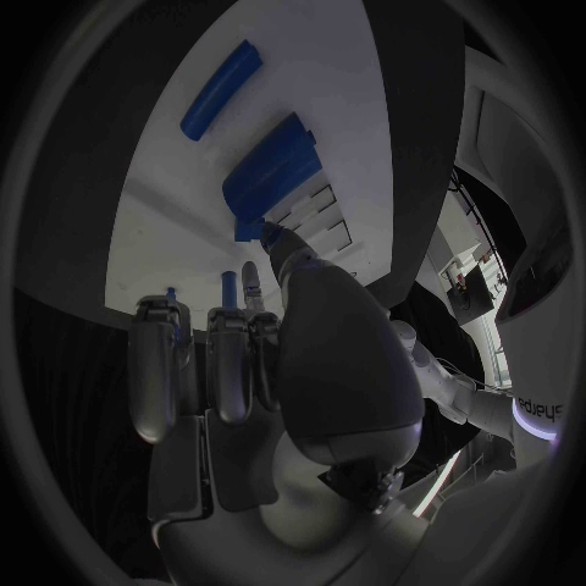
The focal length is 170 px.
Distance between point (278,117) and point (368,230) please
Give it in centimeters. 15.6 centimetres.
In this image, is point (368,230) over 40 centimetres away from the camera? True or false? False.
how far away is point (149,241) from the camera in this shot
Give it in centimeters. 10.7 centimetres.
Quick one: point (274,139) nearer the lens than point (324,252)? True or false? True.
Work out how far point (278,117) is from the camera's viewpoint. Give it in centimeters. 8.2 centimetres.
